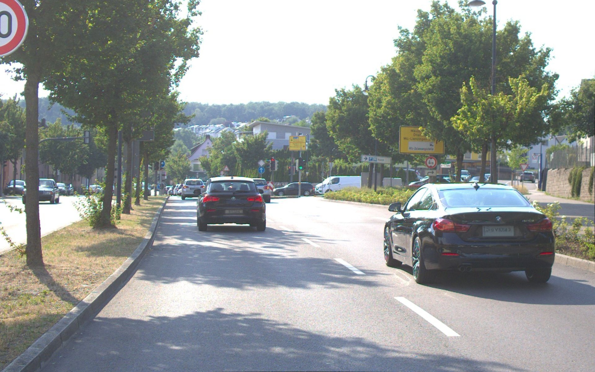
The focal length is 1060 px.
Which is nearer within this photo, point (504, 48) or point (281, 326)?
point (281, 326)

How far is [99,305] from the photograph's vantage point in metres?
11.1

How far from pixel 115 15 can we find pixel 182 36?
10.6 meters

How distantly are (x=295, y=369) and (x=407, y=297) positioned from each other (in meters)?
5.04

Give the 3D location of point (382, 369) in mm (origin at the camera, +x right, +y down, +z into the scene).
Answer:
(682, 1455, 8306)

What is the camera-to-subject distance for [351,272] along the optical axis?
16.4m

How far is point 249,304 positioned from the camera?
12.3 meters

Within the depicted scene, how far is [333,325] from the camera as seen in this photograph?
1056 centimetres

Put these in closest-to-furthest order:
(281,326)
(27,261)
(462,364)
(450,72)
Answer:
(462,364)
(281,326)
(27,261)
(450,72)

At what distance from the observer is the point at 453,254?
43.8 feet

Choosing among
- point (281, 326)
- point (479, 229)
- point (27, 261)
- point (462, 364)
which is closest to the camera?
point (462, 364)

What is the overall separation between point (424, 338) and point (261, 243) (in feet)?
43.8

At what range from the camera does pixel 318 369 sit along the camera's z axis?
27.0 ft

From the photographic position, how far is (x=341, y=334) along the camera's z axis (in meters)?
10.0

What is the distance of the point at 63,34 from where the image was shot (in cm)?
1351

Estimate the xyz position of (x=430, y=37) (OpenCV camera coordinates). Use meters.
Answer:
(5.83, -6.22, 45.91)

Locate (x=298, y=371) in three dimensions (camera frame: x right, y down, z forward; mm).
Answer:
(22, 1462, 8252)

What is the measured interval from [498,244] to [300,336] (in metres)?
4.38

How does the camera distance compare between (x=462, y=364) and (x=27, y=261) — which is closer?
(x=462, y=364)

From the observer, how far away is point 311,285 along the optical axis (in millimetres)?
14317

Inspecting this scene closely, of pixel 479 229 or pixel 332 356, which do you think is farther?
pixel 479 229

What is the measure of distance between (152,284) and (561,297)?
5.43 meters

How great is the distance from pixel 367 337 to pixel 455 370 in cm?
159
